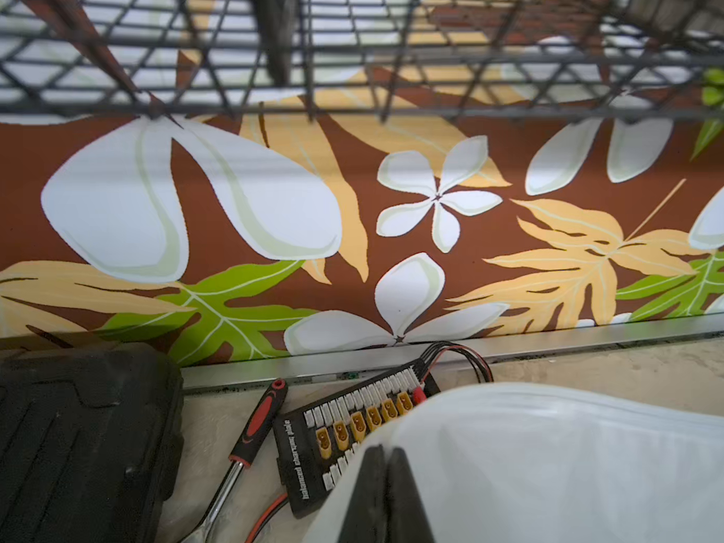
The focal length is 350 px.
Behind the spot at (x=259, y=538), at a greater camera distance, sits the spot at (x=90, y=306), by five centimetres.
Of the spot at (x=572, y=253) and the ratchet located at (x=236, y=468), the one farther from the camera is the spot at (x=572, y=253).
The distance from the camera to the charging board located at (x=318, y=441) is twenty-seven centimetres.
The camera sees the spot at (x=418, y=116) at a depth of twenty-one centimetres.
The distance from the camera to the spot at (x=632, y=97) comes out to twenty-one centimetres.
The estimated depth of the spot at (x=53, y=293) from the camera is twenty-eight centimetres.
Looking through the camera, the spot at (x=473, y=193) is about twenty-five centimetres away.
